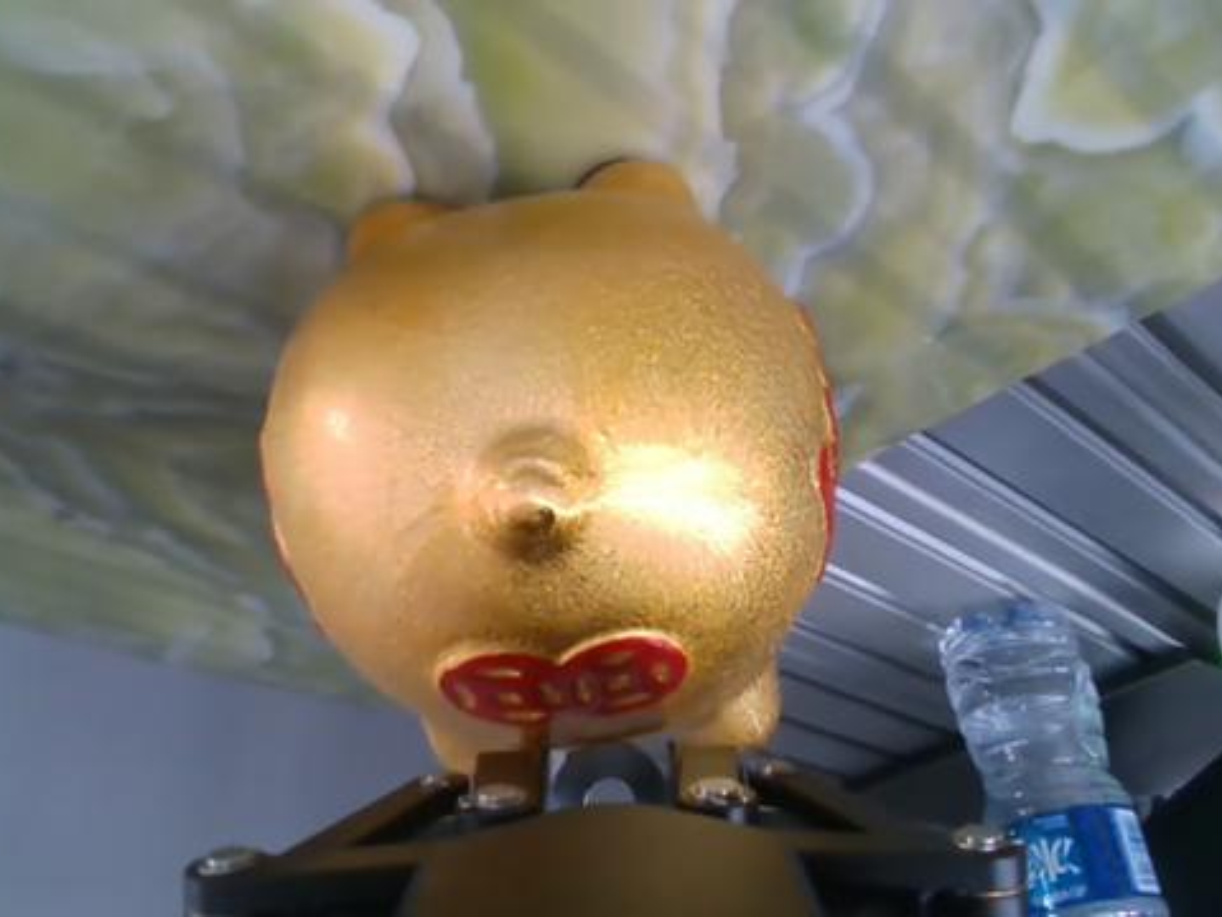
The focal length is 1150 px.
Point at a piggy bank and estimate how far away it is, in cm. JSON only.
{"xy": [551, 444], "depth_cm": 20.8}
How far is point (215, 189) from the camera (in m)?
0.277
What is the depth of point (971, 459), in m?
0.409
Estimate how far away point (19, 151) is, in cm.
26.4
